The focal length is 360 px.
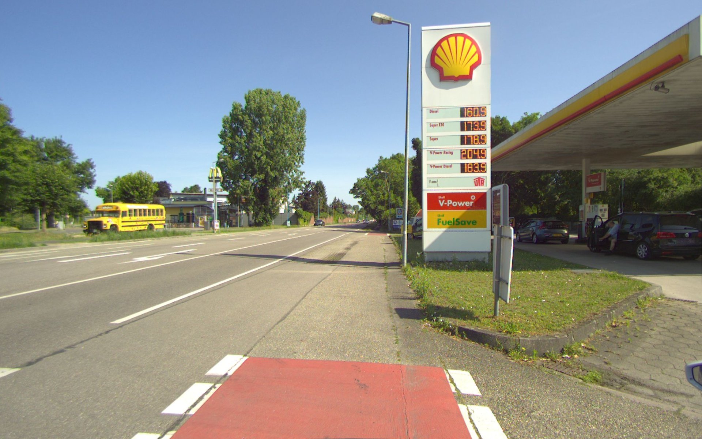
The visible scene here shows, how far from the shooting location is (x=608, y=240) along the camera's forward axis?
13.9 metres

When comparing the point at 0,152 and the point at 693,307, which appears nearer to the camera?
the point at 693,307

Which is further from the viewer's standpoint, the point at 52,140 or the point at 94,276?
the point at 52,140

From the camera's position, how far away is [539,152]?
66.1 feet

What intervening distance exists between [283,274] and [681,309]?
308 inches

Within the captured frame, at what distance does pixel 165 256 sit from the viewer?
1198cm

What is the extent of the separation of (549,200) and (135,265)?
37.9m

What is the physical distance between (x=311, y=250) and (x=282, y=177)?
182 ft

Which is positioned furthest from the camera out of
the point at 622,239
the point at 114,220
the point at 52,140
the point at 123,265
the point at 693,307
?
the point at 52,140

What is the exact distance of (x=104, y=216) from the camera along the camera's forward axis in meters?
30.7

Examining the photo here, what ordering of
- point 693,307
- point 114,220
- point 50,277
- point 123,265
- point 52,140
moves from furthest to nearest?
1. point 52,140
2. point 114,220
3. point 123,265
4. point 50,277
5. point 693,307

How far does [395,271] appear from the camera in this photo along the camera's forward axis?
9606 mm

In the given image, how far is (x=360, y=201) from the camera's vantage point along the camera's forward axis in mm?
61222

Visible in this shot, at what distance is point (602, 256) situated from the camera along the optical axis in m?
12.6

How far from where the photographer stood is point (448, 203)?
1099 cm

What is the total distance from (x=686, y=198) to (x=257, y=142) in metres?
56.1

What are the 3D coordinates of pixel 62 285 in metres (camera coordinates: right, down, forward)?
(-5.70, 1.20, 7.05)

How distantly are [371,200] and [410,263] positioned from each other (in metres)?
49.7

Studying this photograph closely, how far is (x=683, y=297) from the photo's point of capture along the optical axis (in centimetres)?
688

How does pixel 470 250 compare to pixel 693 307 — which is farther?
pixel 470 250

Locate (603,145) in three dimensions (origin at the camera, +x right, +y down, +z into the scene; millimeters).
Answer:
(12783, -3764, 18428)

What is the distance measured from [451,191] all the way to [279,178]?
60538 millimetres

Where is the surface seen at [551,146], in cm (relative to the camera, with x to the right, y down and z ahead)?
(1015, -375, 1848)
